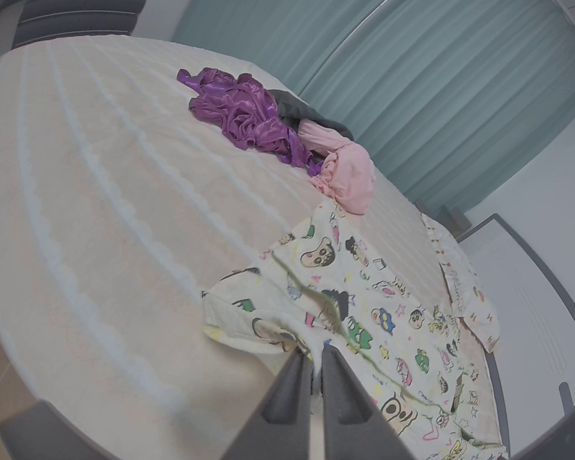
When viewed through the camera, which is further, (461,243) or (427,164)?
(427,164)

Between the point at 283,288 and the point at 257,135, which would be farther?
the point at 257,135

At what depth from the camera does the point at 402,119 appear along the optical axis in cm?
119.6

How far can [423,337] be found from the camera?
292mm

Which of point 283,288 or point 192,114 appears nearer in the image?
point 283,288

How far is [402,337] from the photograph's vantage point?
26.8 cm

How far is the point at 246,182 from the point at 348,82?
4.725ft

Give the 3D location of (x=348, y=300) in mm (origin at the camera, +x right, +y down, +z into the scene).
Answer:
(76, 89, 233)

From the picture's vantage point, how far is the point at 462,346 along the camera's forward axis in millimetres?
387

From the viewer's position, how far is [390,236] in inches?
20.31

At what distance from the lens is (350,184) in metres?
0.407

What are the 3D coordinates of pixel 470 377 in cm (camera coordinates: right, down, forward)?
(41.6, 34.2, 26.3)

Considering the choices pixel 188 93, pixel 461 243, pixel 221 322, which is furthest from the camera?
pixel 461 243

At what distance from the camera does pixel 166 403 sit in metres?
0.095

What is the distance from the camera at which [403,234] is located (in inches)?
24.05

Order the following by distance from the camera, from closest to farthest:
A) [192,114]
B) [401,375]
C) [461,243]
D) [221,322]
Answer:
[221,322]
[401,375]
[192,114]
[461,243]

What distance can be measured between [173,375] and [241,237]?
15.4 cm

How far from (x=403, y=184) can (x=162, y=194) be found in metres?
1.664

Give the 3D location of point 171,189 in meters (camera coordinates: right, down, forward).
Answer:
(-0.133, -0.046, 0.212)

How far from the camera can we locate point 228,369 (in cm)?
13.0

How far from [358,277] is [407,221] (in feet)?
2.090

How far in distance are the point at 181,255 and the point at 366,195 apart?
37.8 cm

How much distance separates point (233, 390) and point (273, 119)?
0.426m
